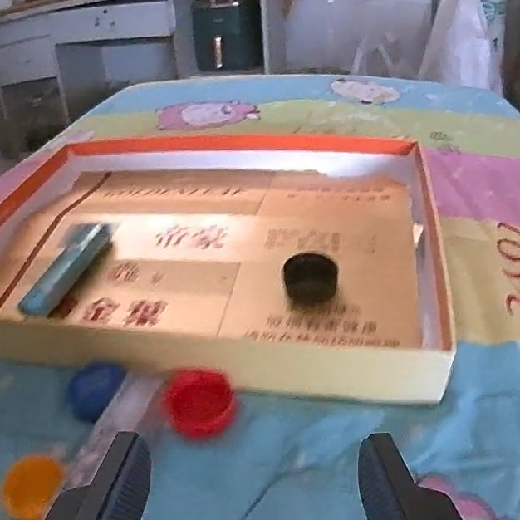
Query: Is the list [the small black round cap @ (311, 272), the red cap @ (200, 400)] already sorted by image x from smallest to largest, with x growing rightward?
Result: no
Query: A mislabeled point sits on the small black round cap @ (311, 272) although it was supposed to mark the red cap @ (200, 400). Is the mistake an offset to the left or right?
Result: right
